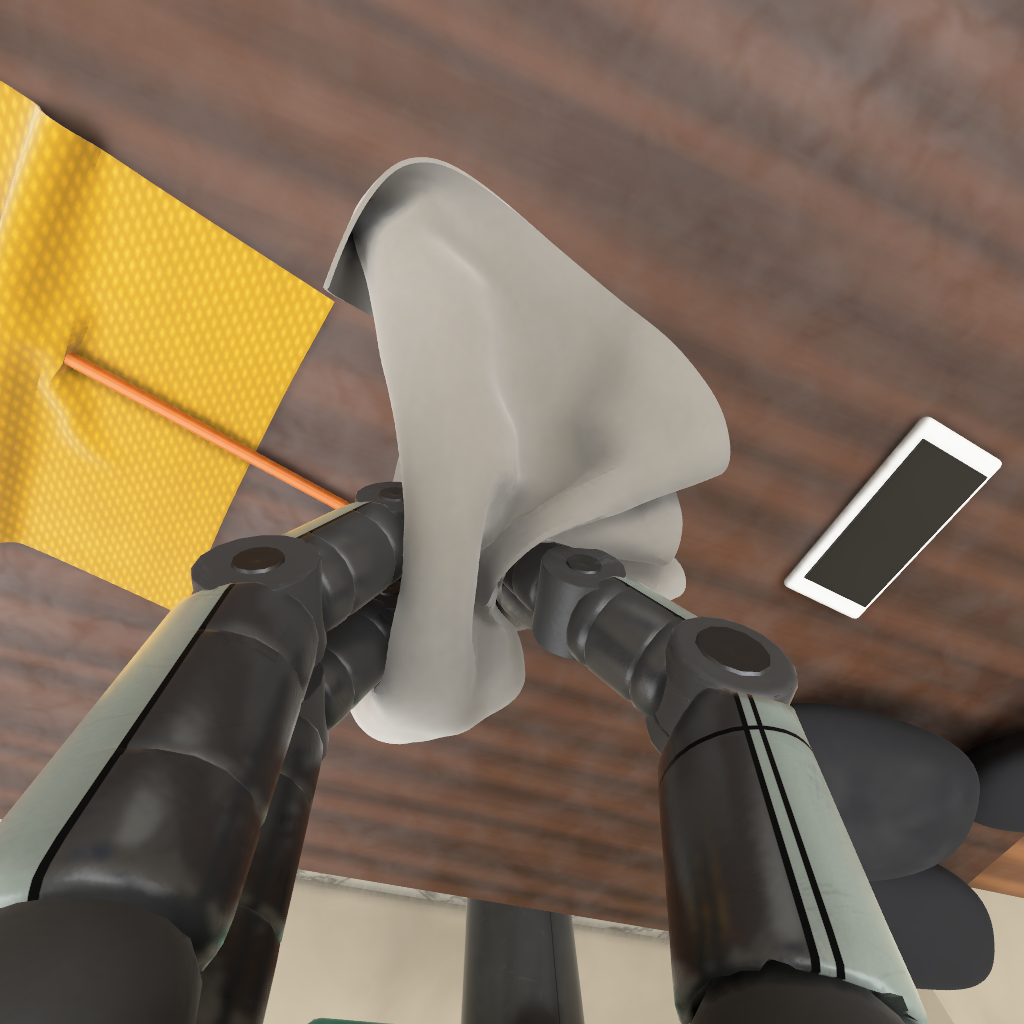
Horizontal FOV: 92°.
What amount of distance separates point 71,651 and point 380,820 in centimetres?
31.7

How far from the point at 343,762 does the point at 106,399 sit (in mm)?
357

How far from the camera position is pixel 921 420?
13.35 inches

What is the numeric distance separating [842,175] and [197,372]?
1.330 feet

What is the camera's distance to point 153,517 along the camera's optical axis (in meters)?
0.357

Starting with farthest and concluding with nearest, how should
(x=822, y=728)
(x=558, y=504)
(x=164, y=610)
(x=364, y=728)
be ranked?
(x=822, y=728), (x=164, y=610), (x=364, y=728), (x=558, y=504)

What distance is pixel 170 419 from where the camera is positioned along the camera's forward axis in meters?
0.319

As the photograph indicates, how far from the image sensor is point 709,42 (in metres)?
0.257

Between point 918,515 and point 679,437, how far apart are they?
1.217 ft

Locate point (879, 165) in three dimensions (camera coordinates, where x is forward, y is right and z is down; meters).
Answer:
(0.281, 0.209, -0.197)

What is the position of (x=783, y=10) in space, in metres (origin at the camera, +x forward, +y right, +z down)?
(0.252, 0.139, -0.256)

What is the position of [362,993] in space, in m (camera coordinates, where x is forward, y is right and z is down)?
(1.496, -0.453, 1.458)

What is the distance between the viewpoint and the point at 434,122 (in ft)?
0.877

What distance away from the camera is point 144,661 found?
5.5cm

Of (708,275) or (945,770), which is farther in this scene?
(945,770)

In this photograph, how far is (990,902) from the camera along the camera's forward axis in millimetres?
1324

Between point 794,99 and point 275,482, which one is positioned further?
point 275,482

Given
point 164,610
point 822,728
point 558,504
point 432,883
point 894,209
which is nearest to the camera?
point 558,504

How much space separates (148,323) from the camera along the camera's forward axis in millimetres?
304

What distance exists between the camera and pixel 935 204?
29.0 cm

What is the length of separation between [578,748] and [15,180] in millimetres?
552

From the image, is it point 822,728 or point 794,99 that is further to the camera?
point 822,728

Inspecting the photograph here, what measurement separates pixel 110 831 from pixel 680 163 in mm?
350
